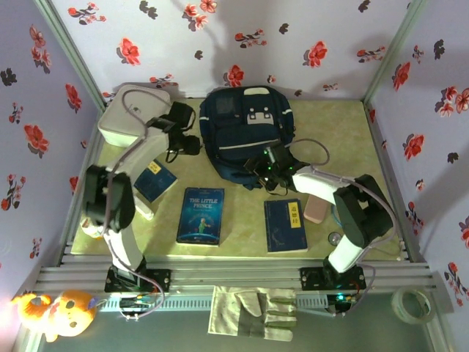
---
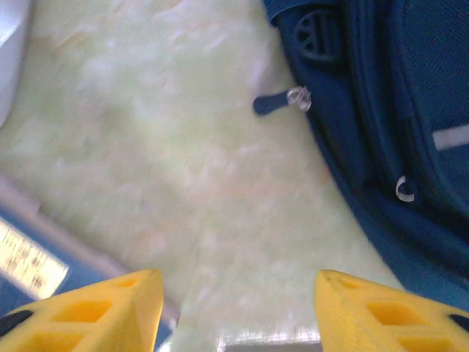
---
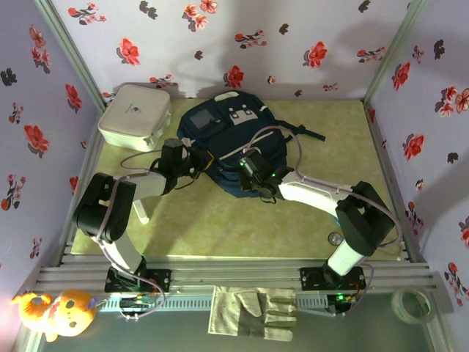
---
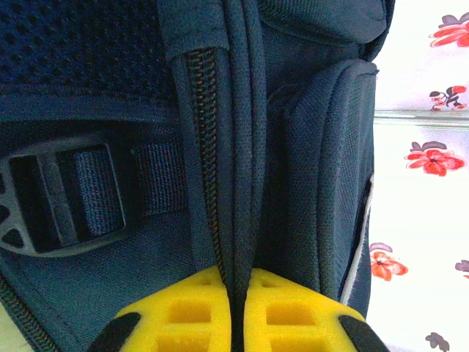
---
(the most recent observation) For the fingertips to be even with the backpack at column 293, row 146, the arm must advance 0.013m.
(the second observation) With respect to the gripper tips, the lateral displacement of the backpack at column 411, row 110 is 0.091m to the right.
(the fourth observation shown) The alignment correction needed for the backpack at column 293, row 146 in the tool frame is 0.017m to the right and 0.037m up.
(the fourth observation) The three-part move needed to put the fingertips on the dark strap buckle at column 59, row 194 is 0.051m to the left, 0.029m up and 0.002m back.
